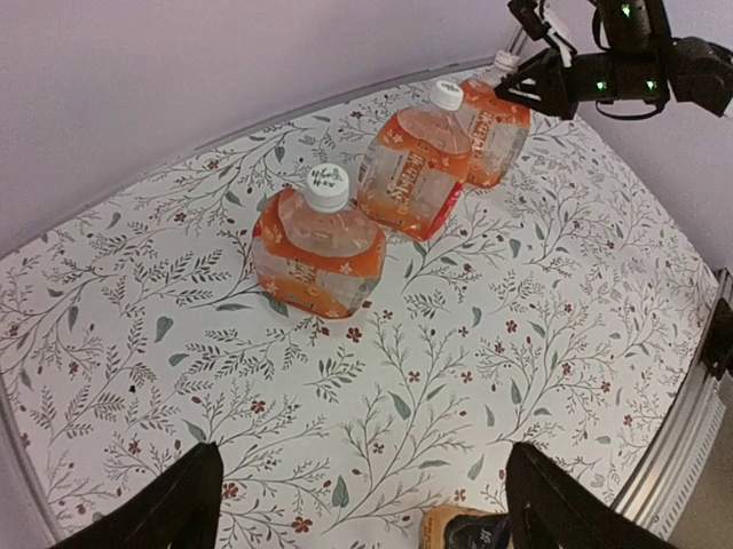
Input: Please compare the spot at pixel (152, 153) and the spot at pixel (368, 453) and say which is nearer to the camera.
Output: the spot at pixel (368, 453)
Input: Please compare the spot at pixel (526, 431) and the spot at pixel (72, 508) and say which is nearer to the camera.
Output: the spot at pixel (72, 508)
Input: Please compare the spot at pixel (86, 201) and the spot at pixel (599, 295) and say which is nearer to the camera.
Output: the spot at pixel (86, 201)
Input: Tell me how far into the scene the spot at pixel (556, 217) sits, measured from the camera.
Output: roughly 56.5 cm
